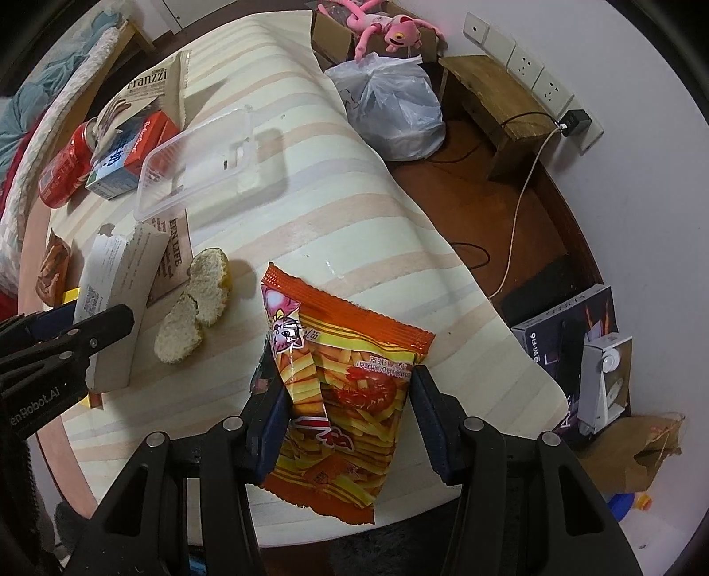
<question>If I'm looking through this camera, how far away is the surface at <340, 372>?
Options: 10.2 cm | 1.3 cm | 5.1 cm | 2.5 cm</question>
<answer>10.2 cm</answer>
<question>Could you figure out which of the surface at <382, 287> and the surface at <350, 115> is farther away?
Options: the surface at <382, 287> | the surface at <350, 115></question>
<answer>the surface at <350, 115></answer>
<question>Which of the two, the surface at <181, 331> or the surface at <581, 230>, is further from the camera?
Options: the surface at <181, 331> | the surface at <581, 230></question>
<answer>the surface at <581, 230></answer>
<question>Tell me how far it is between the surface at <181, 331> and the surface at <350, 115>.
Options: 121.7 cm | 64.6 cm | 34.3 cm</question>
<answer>64.6 cm</answer>
